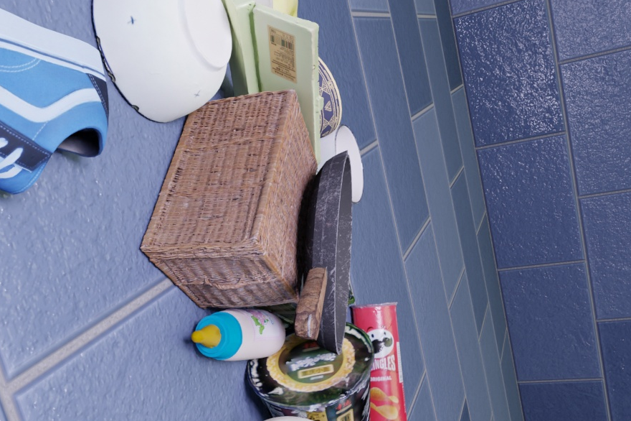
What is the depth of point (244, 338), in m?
0.62
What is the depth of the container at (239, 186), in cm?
63.7
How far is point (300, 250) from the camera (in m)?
0.78
